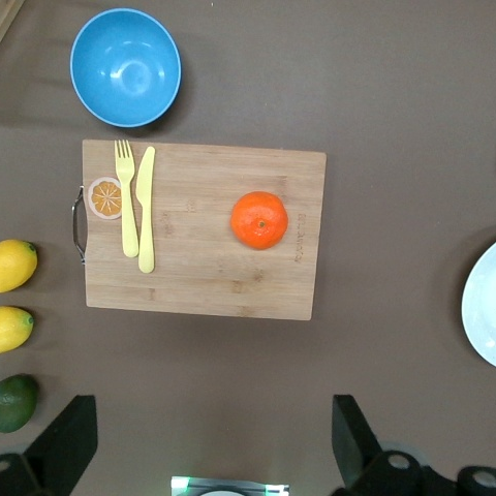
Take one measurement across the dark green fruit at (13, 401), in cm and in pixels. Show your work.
Real size ≈ 7.7 cm
Endpoints: (13, 375), (13, 431)
Apparent size = 431 - 375 = 56 px
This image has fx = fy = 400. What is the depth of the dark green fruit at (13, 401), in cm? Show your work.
Distance from the camera = focal length · real size / apparent size = 400 · 7.7 / 56 = 55.0 cm
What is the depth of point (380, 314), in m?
0.59
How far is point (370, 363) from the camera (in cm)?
60.3
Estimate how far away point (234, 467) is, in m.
0.64
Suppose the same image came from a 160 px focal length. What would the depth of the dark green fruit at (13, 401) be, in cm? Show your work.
Distance from the camera = focal length · real size / apparent size = 160 · 7.7 / 56 = 22.0 cm
